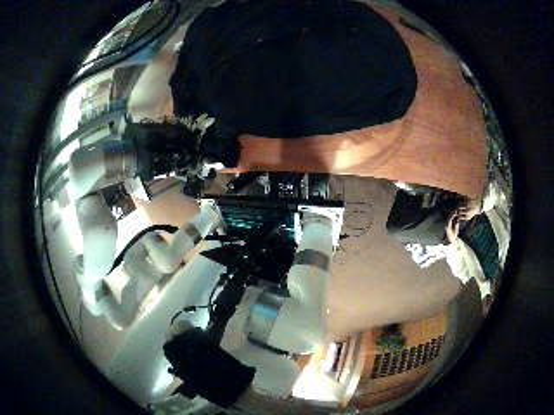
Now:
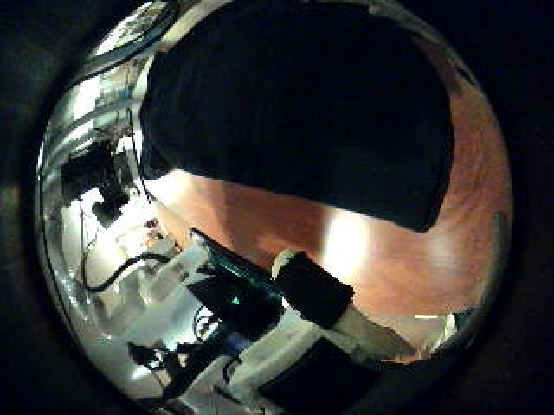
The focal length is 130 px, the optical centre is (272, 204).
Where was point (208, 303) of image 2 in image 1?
[224, 262]
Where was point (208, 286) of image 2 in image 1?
[220, 251]
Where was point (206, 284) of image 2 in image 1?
[218, 250]
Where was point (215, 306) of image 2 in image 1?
[231, 263]
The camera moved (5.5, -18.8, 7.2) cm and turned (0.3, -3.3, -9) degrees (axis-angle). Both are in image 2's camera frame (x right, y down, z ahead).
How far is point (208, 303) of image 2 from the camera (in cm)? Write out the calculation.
Same point in image 1: (224, 262)
Lens distortion: too large to triangulate
Depth by eye: about 38.2 cm
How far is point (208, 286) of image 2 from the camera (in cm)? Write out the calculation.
Same point in image 1: (220, 251)
Lens distortion: too large to triangulate
Depth by eye: about 47.9 cm
